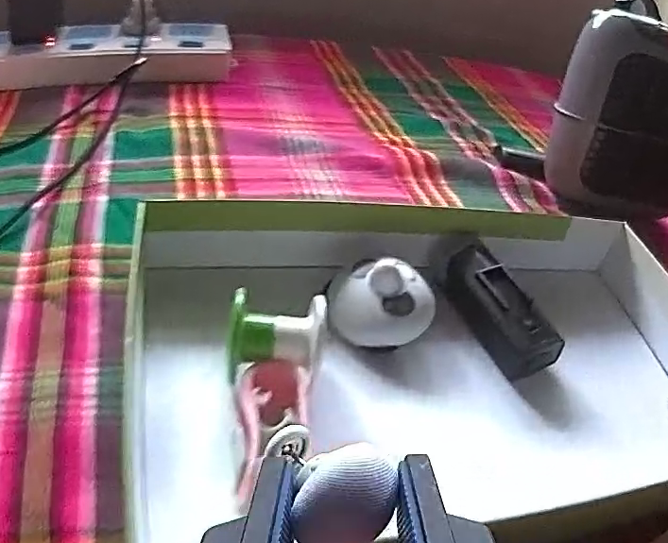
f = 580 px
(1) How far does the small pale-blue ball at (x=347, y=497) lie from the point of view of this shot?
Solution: Approximately 4.1 in.
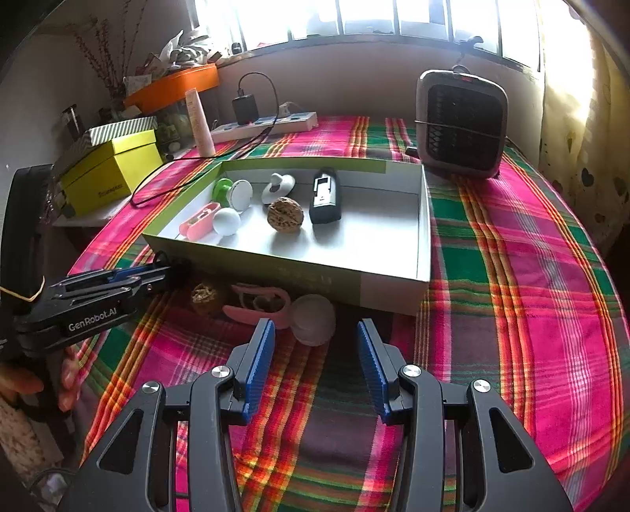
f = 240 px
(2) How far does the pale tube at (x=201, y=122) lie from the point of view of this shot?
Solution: Approximately 14.1 in.
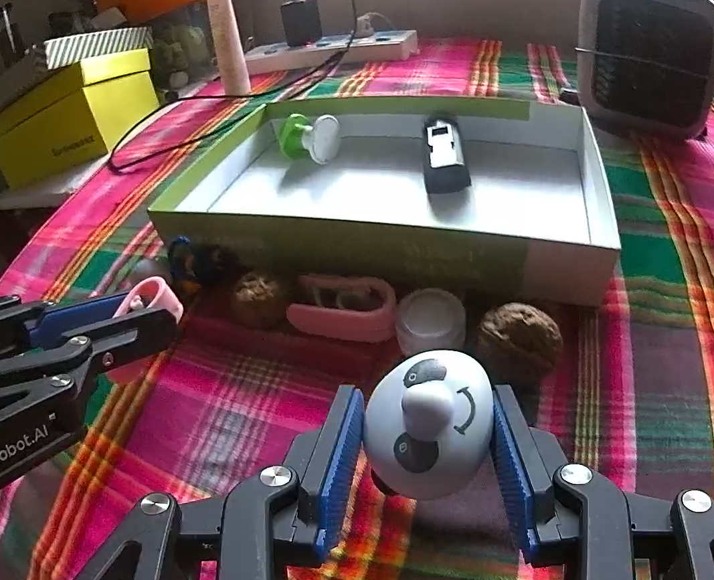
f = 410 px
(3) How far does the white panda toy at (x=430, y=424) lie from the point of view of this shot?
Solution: Approximately 4.0 in.
